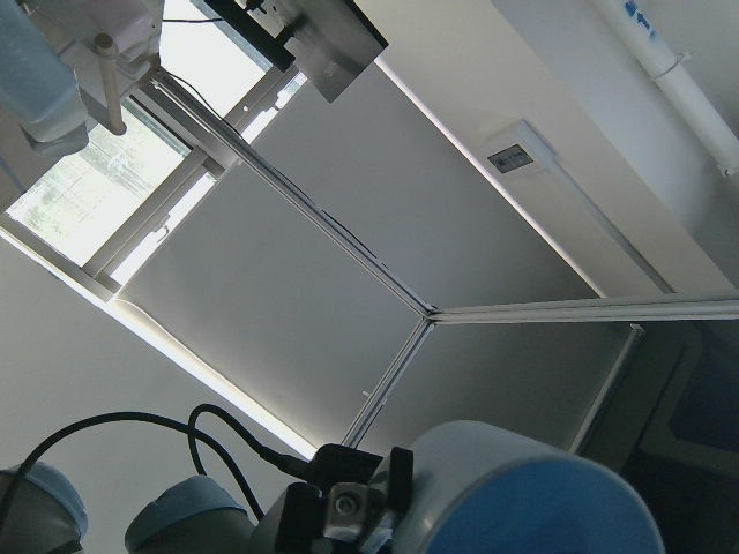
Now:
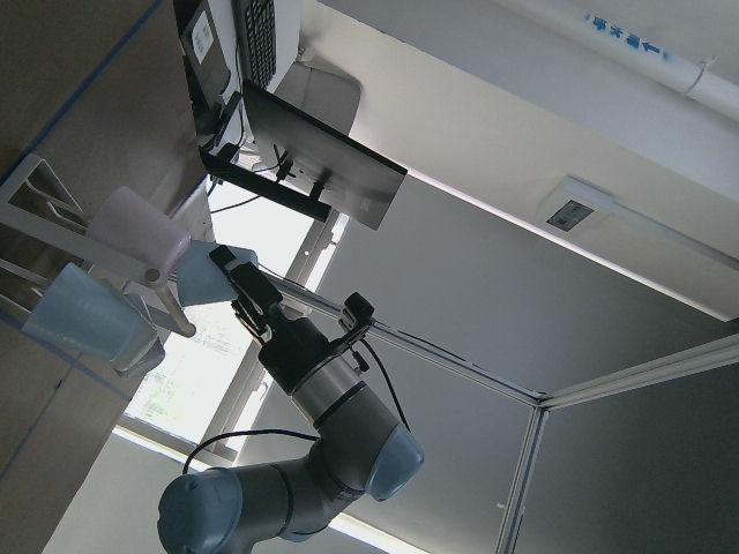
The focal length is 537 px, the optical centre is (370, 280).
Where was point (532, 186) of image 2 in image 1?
[487, 118]
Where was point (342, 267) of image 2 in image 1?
[278, 136]
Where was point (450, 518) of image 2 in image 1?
[312, 399]
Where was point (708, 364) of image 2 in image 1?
[588, 316]
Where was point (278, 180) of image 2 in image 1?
[247, 9]
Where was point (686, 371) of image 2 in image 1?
[568, 318]
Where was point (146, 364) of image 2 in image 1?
[65, 145]
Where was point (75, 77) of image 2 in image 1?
out of view
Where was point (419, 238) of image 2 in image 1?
[364, 132]
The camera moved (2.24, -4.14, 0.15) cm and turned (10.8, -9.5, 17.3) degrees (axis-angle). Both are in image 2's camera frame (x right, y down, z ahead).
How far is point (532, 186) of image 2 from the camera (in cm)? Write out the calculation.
Match in image 1: (487, 118)
Lens distortion: small
Without the rotation = (487, 118) rotated by (-10.8, 9.5, -17.3) degrees = (536, 178)
Disparity in y = 178 - 186 = -8 px, too small to triangulate
Depth: about 259.9 cm
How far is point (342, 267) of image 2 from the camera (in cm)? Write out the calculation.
Match in image 1: (278, 136)
Lens distortion: small
Without the rotation = (278, 136) rotated by (-10.8, 9.5, -17.3) degrees = (346, 260)
Disparity in y = 260 - 267 = -7 px, too small to triangulate
Depth: about 265.6 cm
